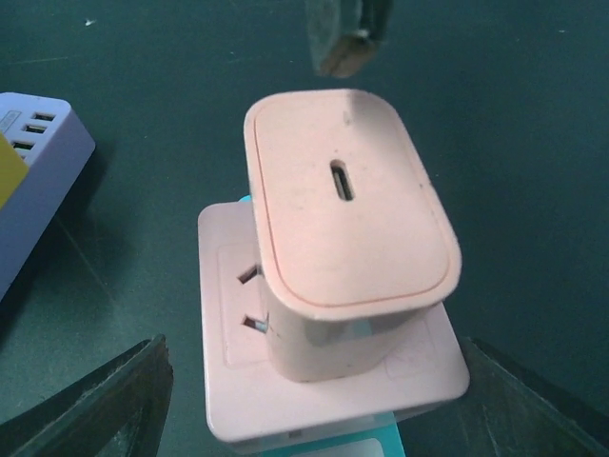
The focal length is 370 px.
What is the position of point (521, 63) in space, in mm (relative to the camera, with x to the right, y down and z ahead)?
(177, -133, 295)

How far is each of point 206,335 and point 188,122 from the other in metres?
0.196

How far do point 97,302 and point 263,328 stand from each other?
132 millimetres

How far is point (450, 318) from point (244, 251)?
129mm

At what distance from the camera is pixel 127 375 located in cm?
7.8

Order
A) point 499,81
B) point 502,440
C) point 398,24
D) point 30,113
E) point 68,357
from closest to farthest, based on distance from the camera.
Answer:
point 502,440
point 68,357
point 30,113
point 499,81
point 398,24

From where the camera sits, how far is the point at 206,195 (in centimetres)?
21.5

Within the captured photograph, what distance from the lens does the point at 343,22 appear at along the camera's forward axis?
45 mm

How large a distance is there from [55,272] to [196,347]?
0.084 m

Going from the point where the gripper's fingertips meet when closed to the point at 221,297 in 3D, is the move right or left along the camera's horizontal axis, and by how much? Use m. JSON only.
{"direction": "left", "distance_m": 0.022}

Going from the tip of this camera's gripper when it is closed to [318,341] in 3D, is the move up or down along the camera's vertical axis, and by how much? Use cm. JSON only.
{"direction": "up", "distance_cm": 1.7}

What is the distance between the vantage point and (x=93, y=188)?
0.215 metres

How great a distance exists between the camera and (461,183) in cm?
22.7

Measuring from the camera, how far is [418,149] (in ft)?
0.789

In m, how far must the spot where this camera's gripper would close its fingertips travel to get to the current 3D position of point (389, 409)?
0.025

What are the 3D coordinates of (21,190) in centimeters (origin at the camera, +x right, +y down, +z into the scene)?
(-13.6, -1.9, 18.0)

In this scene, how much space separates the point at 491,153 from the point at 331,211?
0.228 meters

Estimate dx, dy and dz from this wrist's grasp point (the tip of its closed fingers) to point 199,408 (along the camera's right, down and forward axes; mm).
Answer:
(-46, 43, 61)

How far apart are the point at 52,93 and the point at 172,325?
0.645 ft

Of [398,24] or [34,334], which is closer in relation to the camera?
[34,334]

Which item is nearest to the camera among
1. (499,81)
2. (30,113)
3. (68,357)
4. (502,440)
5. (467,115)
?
(502,440)

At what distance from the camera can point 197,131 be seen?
0.795 ft

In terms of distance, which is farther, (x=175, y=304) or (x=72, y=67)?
(x=72, y=67)

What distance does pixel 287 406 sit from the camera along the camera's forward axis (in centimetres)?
7.6

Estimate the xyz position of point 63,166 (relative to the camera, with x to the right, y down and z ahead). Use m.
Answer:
(-0.132, -0.035, 0.205)

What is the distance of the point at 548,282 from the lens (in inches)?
7.64
